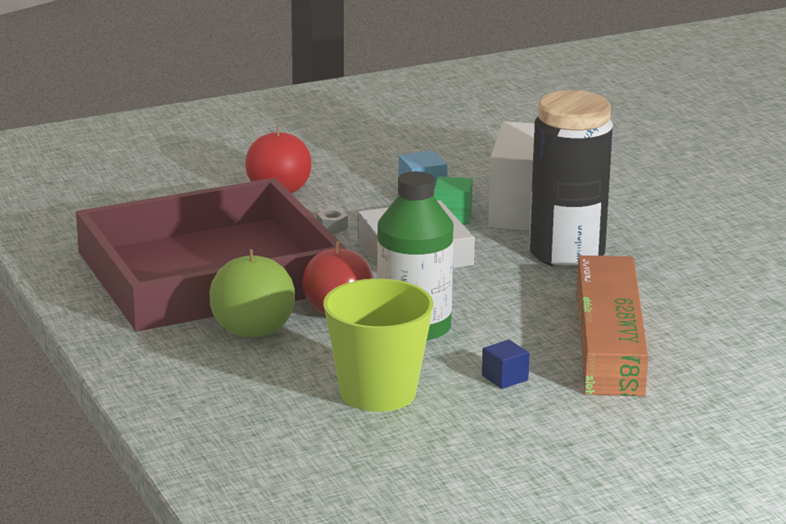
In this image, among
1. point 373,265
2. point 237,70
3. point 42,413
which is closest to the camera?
point 373,265

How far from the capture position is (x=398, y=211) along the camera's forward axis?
162.0 centimetres

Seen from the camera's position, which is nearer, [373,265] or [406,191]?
[406,191]

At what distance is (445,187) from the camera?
1.860 meters

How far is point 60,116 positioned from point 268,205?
104.22 inches

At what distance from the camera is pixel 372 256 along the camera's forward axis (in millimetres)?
1795

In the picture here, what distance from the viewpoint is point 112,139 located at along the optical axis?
80.69 inches

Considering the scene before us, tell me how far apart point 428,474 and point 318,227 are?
362 mm

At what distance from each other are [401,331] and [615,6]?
3.756 meters

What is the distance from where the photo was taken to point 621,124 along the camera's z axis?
6.890 ft

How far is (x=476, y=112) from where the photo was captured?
2.127m

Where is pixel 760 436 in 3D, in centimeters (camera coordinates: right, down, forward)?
(28.1, 13.4, 151.5)

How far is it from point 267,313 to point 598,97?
1.202ft

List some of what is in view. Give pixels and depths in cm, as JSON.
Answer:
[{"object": "cube", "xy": [505, 363], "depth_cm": 156.9}, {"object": "cup", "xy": [378, 353], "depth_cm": 151.3}]

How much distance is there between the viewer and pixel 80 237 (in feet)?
5.861

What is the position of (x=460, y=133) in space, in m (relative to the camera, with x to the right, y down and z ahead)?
(0.071, -0.135, 2.073)

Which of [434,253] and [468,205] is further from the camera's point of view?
[468,205]

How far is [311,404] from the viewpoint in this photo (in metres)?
1.554
